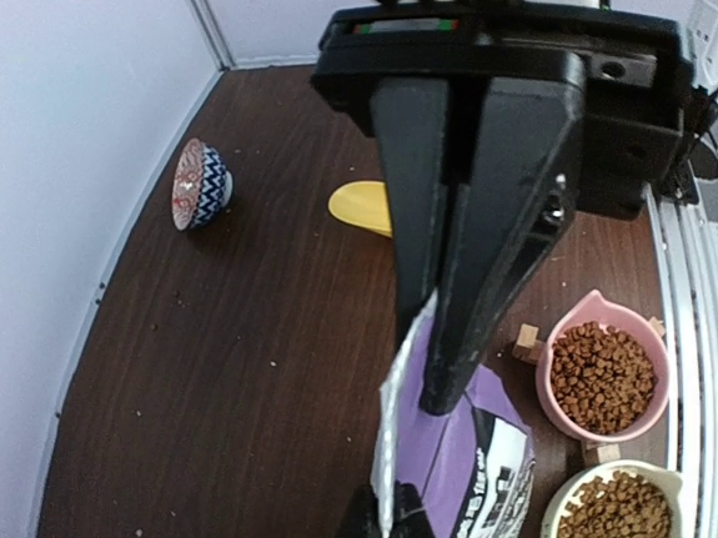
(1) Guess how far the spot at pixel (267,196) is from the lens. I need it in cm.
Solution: 54.0 centimeters.
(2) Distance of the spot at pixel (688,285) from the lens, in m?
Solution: 0.379 meters.
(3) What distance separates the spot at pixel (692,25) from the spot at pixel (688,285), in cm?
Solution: 29.1 centimeters.
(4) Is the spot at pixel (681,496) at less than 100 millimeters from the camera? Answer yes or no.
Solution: No.
